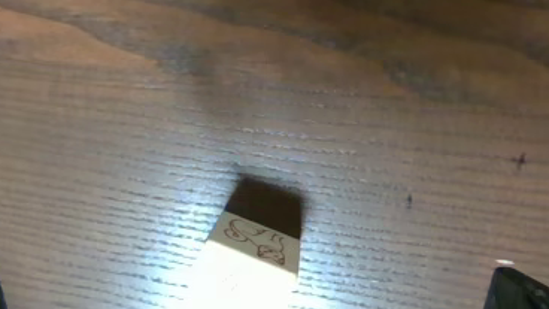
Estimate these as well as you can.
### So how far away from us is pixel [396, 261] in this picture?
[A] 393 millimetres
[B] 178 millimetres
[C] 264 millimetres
B

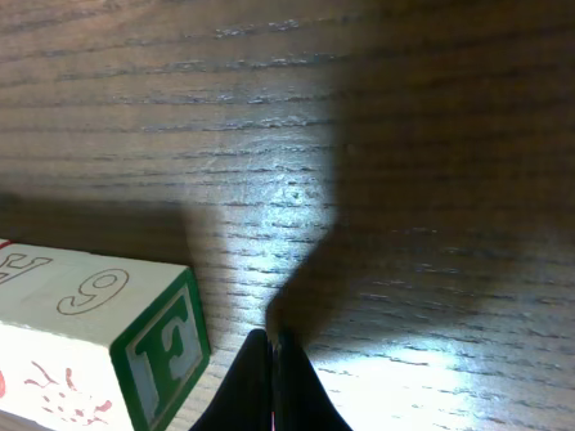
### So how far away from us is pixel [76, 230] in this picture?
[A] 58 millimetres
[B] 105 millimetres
B

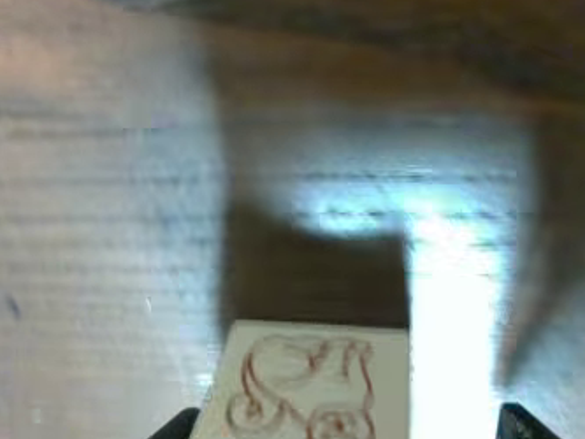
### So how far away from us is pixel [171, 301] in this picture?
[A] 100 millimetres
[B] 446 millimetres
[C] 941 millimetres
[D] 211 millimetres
A

